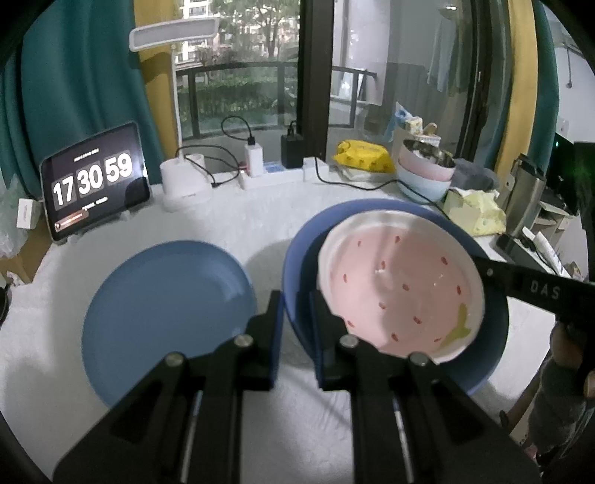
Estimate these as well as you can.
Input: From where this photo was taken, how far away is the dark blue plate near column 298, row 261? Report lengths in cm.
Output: Close to 14.0 cm.
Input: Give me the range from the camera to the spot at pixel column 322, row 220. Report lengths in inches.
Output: Estimated at 6.7 in.
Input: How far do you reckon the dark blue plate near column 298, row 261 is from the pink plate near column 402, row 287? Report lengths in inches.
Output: 3.8 in
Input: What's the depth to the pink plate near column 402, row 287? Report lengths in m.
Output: That's 0.173 m.
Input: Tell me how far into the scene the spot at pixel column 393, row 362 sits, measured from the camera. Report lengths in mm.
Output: Looks like 68 mm.
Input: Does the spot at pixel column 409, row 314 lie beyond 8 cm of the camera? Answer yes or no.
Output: Yes.
